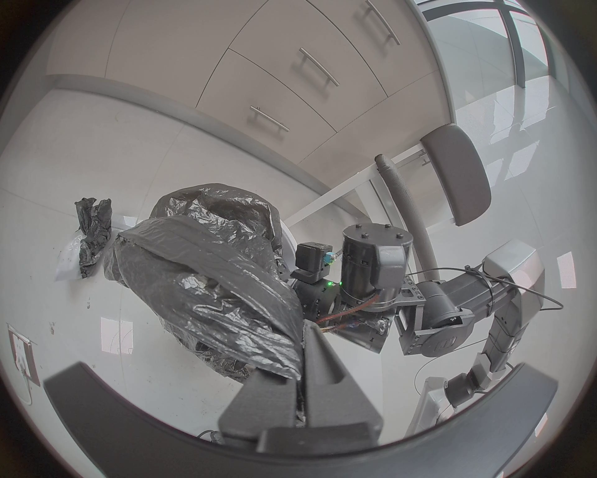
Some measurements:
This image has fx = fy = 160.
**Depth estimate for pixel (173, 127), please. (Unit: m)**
0.415 m or so.

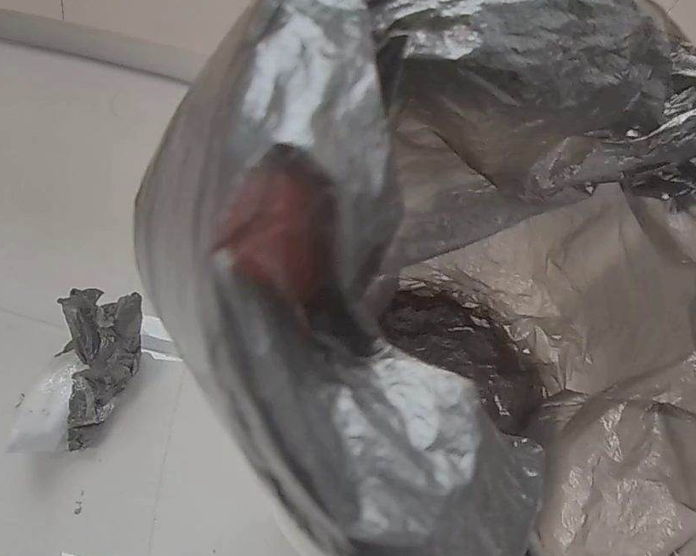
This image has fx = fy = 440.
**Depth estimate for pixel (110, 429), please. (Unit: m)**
0.455 m or so.

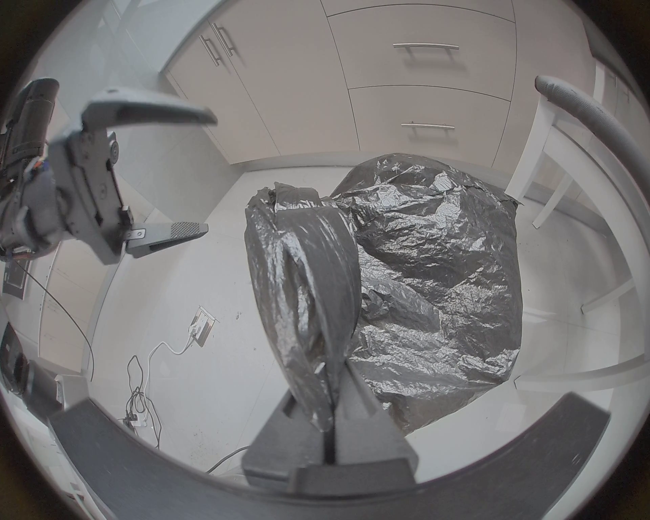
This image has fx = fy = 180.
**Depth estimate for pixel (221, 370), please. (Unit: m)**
0.444 m or so.

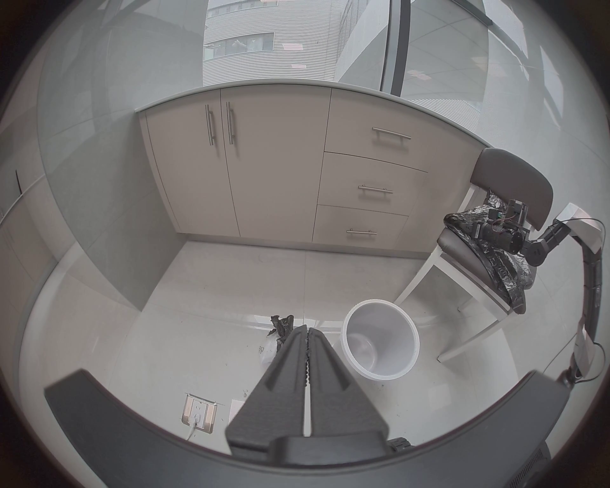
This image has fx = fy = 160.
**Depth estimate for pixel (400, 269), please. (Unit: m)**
0.907 m or so.

